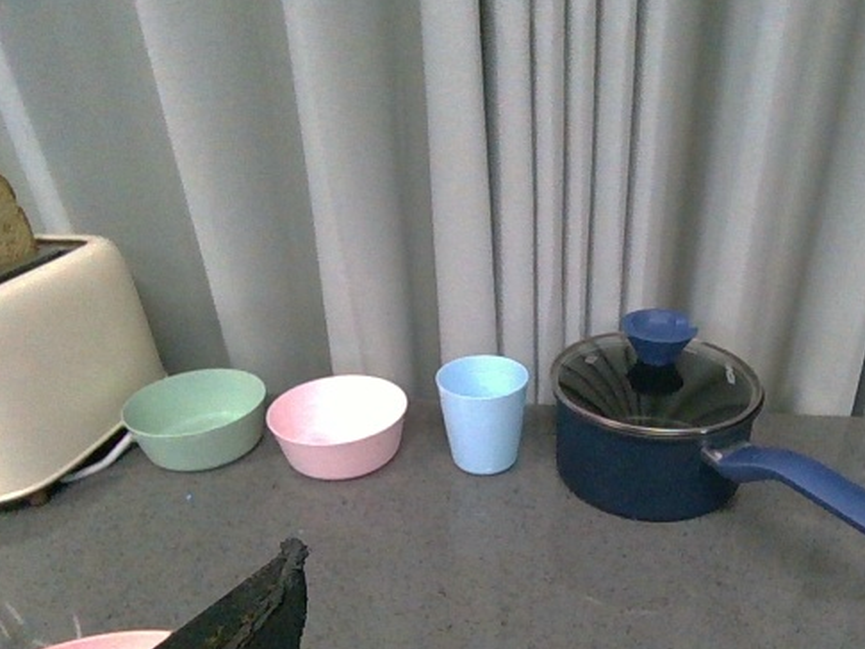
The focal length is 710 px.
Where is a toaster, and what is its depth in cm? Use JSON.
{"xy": [59, 336], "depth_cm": 56.7}
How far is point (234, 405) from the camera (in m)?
0.674
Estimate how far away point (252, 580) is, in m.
0.089
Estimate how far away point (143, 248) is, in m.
0.670
